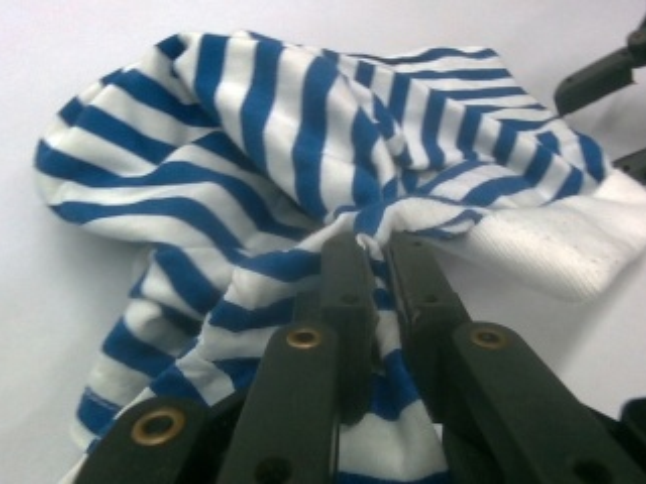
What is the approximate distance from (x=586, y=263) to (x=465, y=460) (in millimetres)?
88

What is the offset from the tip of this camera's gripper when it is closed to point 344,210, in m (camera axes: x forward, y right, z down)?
(0.021, -0.005, -0.017)

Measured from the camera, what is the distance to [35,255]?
0.165 m

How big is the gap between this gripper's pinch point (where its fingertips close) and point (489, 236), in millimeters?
43

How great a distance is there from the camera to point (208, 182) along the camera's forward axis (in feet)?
0.500

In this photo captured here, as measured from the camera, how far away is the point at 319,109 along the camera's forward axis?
145 mm

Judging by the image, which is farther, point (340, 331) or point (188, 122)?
point (188, 122)

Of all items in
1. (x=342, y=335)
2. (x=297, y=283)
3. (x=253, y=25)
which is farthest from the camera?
(x=253, y=25)

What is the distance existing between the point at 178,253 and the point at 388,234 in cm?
6.3

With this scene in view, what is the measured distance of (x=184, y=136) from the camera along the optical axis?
16.6 cm

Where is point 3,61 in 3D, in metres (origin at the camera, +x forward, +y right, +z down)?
(0.226, -0.165, -0.093)

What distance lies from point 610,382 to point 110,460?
6.97 inches

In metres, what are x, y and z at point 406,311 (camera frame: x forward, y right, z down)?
(0.080, 0.015, 0.013)

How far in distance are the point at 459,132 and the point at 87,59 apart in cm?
19.8

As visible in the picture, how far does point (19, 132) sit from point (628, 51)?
12.17 inches

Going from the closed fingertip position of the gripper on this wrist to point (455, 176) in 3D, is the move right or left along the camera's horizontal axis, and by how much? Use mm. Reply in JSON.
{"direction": "right", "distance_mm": 42}

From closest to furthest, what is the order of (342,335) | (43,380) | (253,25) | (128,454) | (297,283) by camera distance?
(128,454)
(342,335)
(297,283)
(43,380)
(253,25)

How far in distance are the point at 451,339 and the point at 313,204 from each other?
0.273 feet

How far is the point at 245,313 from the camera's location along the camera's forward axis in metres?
0.113

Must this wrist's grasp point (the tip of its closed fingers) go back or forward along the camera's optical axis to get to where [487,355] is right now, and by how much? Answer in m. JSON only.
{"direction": "back", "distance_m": 0.047}

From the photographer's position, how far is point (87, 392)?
0.369 feet

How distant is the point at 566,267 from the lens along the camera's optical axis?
0.126m

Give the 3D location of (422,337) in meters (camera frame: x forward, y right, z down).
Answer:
(0.077, 0.018, 0.017)

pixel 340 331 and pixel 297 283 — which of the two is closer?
pixel 340 331

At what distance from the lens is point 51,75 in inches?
8.86

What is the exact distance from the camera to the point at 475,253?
135 millimetres

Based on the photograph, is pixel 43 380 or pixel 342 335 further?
pixel 43 380
